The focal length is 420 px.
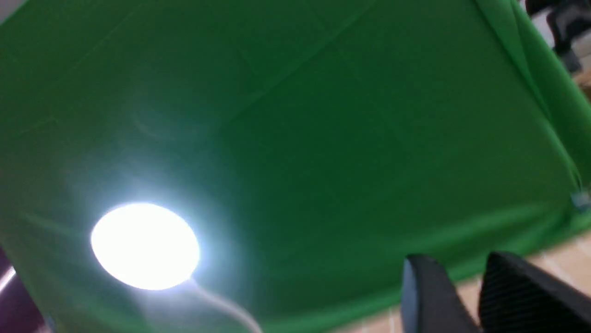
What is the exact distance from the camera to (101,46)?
634 millimetres

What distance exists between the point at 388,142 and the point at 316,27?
193mm

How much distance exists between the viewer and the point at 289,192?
0.665 metres

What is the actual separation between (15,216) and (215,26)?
1.706 feet

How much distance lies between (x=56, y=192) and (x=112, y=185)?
0.369ft

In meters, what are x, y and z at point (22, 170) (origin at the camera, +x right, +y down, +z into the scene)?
(-0.483, -0.006, 0.721)

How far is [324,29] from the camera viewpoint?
1.909ft

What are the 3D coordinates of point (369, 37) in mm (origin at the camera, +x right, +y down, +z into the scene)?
(90, -187, 576)

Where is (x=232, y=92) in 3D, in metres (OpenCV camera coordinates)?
(-0.107, -0.121, 0.622)

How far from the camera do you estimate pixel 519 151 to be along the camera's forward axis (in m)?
0.604

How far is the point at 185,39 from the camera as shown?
61.1cm

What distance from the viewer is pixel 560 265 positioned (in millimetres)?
578

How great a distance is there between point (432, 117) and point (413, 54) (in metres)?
0.093

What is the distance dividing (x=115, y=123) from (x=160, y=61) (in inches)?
5.05

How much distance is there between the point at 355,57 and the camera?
0.587 m

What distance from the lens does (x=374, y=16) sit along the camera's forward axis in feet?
1.858

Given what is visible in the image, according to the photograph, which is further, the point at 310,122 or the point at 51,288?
the point at 51,288

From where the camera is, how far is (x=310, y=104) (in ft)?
2.019

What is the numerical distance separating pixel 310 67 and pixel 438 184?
25.9 cm

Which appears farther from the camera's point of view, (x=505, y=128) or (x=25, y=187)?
(x=25, y=187)

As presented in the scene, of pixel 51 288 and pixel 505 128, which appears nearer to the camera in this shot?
pixel 505 128
